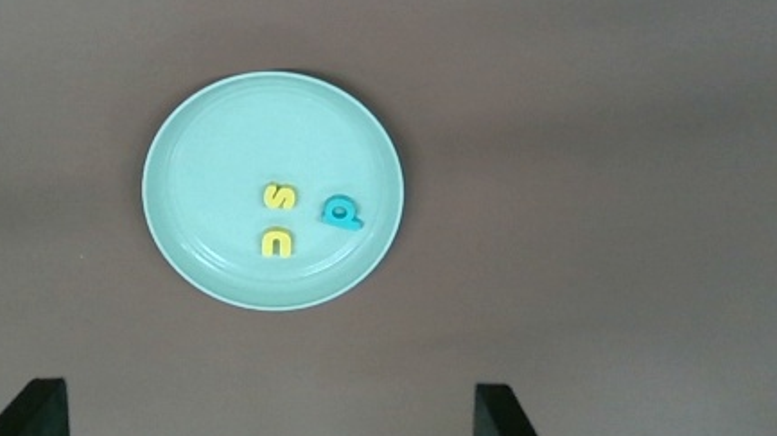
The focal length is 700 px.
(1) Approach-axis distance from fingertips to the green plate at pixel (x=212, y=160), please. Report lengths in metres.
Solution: 0.378 m
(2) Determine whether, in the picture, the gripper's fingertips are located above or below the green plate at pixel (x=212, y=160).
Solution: below
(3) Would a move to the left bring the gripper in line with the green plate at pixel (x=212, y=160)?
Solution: yep
